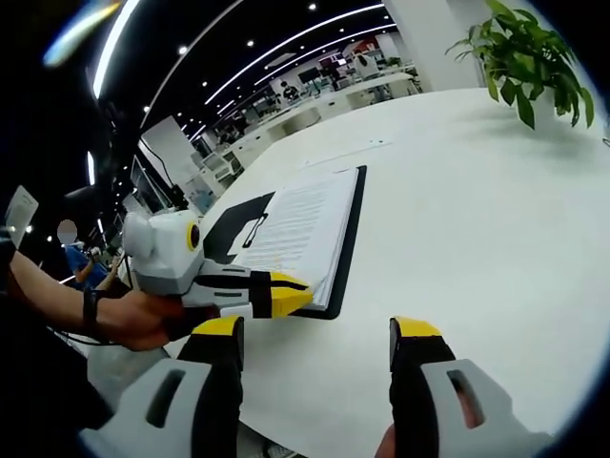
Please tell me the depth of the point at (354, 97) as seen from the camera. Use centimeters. 215.5 centimeters
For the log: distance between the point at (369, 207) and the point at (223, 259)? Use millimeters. 320 millimeters
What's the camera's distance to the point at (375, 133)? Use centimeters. 53.1 centimeters
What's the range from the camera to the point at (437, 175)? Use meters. 0.279 meters
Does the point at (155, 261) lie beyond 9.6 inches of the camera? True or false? false
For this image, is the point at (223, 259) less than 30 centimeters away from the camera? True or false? false
